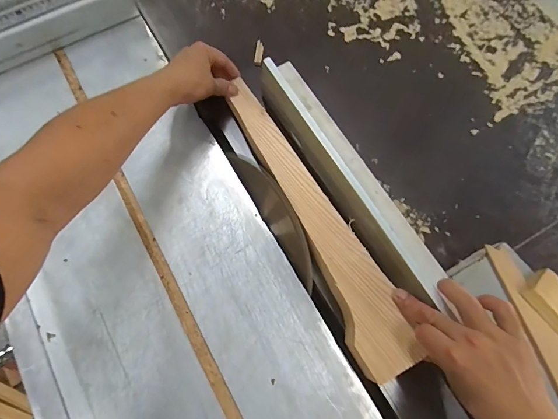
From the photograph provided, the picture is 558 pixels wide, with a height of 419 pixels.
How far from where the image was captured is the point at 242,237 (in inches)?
19.10

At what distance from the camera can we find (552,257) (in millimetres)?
502

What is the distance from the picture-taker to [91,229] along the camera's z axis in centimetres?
47.3

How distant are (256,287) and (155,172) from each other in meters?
0.23

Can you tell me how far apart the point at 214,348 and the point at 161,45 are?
502 millimetres

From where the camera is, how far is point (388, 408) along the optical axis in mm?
434

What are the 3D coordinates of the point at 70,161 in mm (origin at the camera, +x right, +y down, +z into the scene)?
(-185, -43, 285)

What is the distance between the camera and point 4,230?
0.22m

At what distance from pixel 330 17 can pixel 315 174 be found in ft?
1.03

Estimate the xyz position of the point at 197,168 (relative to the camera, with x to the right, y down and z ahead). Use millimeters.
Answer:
(-127, -62, 510)

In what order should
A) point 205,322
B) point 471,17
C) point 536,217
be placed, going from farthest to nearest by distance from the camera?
point 471,17 > point 536,217 > point 205,322

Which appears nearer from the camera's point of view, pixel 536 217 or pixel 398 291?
pixel 398 291

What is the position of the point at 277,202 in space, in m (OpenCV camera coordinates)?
(-0.005, -0.011, 0.533)

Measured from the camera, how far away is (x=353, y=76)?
588 mm

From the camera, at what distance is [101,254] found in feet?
1.53

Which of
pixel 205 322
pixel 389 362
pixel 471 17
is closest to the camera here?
pixel 389 362

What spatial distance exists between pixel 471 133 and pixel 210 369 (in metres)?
0.53

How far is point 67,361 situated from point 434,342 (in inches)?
17.32

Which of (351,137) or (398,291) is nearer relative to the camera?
(398,291)

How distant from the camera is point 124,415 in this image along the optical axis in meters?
0.41

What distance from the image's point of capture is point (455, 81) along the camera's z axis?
588mm

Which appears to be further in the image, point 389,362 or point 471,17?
point 471,17

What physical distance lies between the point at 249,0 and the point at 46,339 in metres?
0.64
